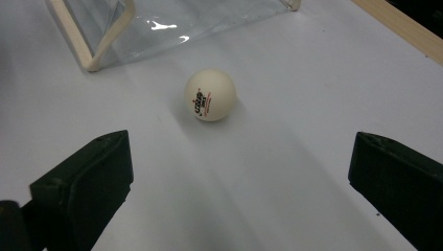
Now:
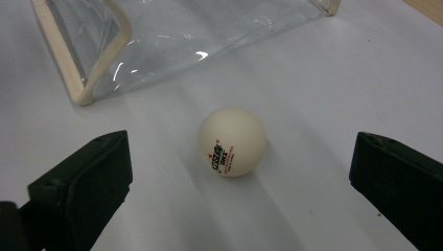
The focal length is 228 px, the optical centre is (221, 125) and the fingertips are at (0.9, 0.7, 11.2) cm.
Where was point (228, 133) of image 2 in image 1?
[206, 84]
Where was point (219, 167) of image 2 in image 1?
[200, 110]
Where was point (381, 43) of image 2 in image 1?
[333, 33]
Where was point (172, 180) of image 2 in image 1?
[165, 126]
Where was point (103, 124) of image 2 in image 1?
[108, 87]
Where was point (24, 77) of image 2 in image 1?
[40, 50]
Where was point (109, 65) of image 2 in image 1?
[114, 38]
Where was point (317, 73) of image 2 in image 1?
[280, 54]
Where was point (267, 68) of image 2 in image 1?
[241, 49]
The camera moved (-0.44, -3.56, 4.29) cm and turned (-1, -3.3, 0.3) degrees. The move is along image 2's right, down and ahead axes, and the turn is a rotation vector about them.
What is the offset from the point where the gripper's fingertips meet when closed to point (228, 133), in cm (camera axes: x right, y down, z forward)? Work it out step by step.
Match in image 1: (206, 84)
Lens distortion: small
Corrected for the turn = (206, 84) rotated by (1, 3.3, -0.3) degrees = (219, 80)
Shift in y = 80 - 133 = -53 px
Pixels from centre = 80 - 125 = -45 px
Depth = (focal length * move down - pixels from centre * move ahead) / shift = (228 * (-3.56) - (-45) * 4.29) / (-53) = (-811.68 - (-193.05)) / (-53) = -618.63 / (-53) = 11.7 cm
Right of the camera = (x - centre x) * depth / focal length = (228 - 221) * 11.7 / 228 = 0.4 cm
Down from the camera = (y - centre y) * depth / focal length = (133 - 125) * 11.7 / 228 = 0.4 cm
From the fingertips = (right, down, depth) - fingertips = (0.4, 0.4, 11.7) - (0.9, 0.7, 11.2) = (-0.5, -0.3, 0.5) cm
Between the fingers? maybe
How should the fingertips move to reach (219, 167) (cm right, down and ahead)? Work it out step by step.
Match in image 1: (200, 110)
Lens distortion: small
Corrected for the turn = (200, 110) rotated by (1, 3.3, -0.3) degrees = (213, 106)
Shift in y = 106 - 167 = -61 px
Pixels from centre = 106 - 125 = -19 px
Depth = (focal length * move down - pixels from centre * move ahead) / shift = (228 * (-3.56) - (-19) * 4.29) / (-61) = (-811.68 - (-81.51)) / (-61) = -730.17 / (-61) = 12.0 cm
Right of the camera = (x - centre x) * depth / focal length = (219 - 221) * 12.0 / 228 = -0.1 cm
Down from the camera = (y - centre y) * depth / focal length = (167 - 125) * 12.0 / 228 = 2.2 cm
From the fingertips = (right, down, depth) - fingertips = (-0.1, 2.2, 12.0) - (0.9, 0.7, 11.2) = (-1.0, 1.5, 0.8) cm
Between the fingers? maybe
